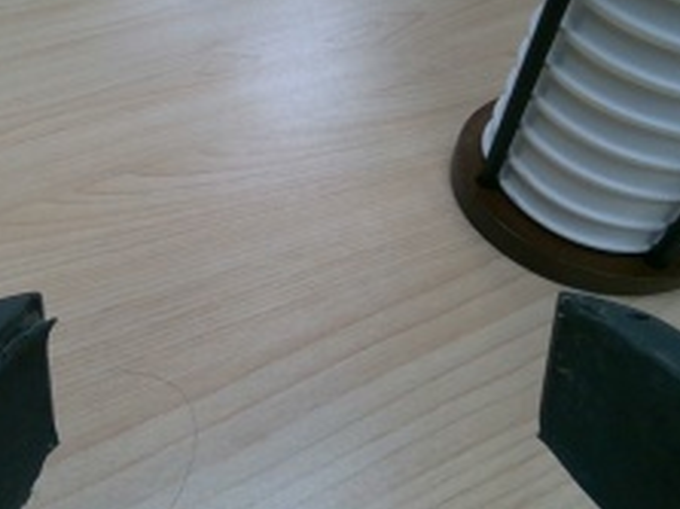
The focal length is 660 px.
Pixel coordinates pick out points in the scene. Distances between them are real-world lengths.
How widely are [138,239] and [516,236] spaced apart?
138 mm

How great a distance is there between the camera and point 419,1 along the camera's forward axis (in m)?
0.376

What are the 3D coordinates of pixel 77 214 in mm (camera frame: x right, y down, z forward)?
(-100, -15, 242)

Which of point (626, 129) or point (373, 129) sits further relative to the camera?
point (373, 129)

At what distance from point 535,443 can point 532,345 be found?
0.037m

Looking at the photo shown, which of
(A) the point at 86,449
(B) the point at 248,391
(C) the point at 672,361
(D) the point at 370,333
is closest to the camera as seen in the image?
(C) the point at 672,361

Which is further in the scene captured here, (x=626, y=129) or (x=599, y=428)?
(x=626, y=129)

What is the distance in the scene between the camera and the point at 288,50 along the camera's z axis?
33.1 cm

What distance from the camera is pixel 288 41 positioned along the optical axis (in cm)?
33.6

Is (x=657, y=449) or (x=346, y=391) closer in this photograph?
(x=657, y=449)

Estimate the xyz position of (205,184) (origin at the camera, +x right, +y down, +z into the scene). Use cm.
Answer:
(-5.4, -2.8, 26.2)

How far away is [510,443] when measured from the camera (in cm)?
20.8

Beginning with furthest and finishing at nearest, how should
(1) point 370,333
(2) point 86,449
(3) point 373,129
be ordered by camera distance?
(3) point 373,129, (1) point 370,333, (2) point 86,449

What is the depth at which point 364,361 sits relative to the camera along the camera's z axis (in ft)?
0.720

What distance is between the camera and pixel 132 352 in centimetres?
20.7

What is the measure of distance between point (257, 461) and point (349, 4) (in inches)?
10.33

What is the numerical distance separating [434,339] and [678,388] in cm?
15.0

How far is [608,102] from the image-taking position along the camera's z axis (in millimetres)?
218

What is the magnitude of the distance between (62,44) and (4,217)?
0.386ft

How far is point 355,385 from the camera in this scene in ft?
0.699

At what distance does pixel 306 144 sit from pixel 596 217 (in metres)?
0.115

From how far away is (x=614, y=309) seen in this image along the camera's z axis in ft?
0.321

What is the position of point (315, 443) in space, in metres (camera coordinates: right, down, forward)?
(-0.008, 0.057, 0.197)
